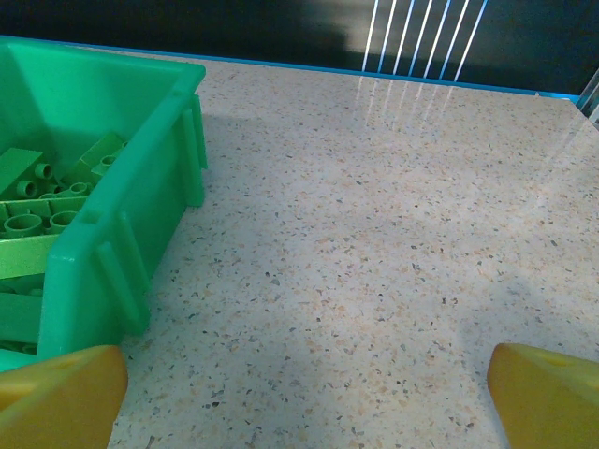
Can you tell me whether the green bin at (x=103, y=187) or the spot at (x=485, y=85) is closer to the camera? the green bin at (x=103, y=187)
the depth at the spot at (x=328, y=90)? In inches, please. 14.5 in
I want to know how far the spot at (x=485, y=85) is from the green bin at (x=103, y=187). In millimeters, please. 443 mm
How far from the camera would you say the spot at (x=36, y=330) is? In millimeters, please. 140 mm
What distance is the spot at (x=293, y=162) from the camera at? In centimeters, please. 28.1 cm
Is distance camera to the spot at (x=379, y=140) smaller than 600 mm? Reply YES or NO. YES
